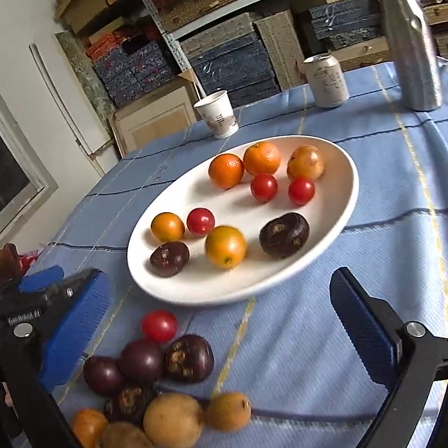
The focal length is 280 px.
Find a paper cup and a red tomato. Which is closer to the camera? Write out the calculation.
Paper cup: pixel (215, 109), depth ≈ 53.0 cm
Red tomato: pixel (263, 187), depth ≈ 29.6 cm
Depths: 29.6 < 53.0
Closer: red tomato
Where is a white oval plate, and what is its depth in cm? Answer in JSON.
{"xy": [200, 284], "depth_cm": 24.6}
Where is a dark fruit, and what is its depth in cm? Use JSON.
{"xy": [190, 358], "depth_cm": 17.4}
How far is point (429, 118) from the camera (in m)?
0.291
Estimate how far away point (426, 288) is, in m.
0.146
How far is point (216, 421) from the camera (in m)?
0.128
